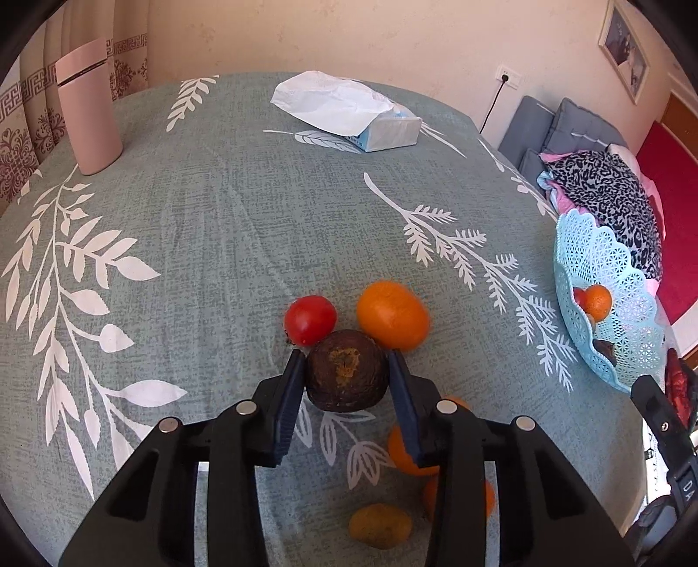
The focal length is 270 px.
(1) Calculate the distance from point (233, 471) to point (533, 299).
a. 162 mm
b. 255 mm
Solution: b
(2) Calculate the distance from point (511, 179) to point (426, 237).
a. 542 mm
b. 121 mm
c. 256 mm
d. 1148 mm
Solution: c
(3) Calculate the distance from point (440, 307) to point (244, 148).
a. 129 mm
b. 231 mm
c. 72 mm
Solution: b
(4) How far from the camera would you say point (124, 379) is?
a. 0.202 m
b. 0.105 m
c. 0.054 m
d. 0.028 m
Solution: b
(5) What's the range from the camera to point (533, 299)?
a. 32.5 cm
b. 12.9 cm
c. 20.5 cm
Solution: c
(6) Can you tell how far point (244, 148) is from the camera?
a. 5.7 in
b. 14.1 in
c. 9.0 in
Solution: c
